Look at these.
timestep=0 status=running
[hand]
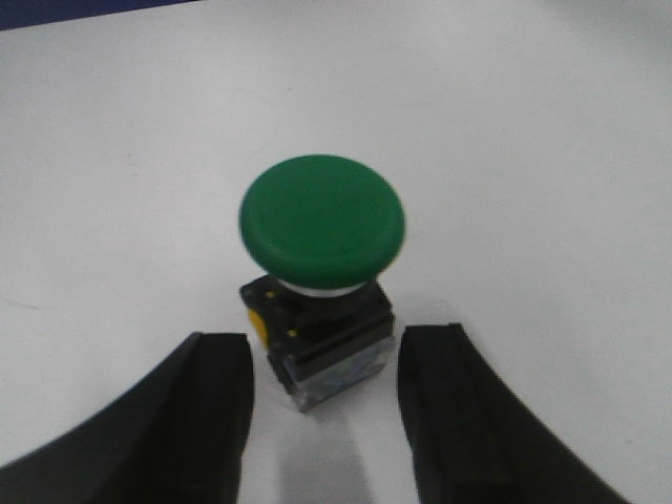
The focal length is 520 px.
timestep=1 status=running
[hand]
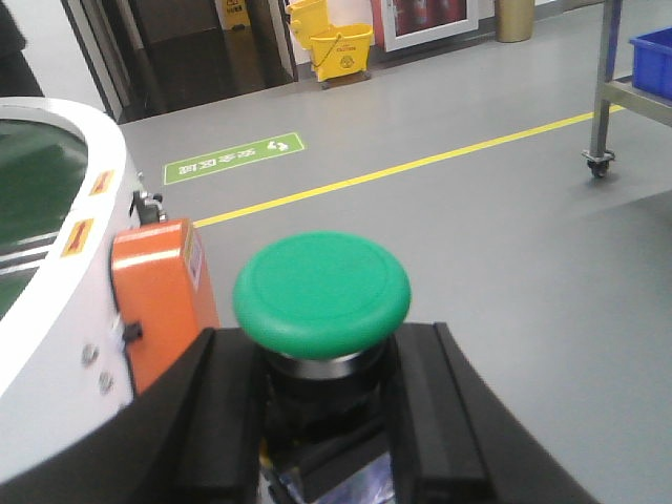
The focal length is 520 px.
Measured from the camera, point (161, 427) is 8.4 cm away.
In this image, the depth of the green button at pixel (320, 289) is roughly 10.8 cm.
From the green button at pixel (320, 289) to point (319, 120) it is 306.3 cm.
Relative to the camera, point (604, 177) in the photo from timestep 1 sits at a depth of 203.2 cm.
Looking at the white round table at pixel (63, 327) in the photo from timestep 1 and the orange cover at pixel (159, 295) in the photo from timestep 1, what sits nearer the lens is the white round table.
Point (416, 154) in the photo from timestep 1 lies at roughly 249.0 cm from the camera.
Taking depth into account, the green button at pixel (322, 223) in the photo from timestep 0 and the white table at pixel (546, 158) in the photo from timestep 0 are 16.5 cm apart.
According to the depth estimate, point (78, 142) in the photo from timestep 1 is 102.4 cm from the camera.
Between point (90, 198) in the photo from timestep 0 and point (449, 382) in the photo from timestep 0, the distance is 18.4 cm.
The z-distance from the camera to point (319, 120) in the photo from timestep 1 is 309.8 cm.
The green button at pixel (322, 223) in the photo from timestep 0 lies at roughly 11.1 cm from the camera.
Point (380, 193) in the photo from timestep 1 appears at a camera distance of 224.2 cm.
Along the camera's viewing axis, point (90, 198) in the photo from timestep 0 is 22.2 cm out.
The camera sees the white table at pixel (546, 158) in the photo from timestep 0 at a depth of 23.7 cm.
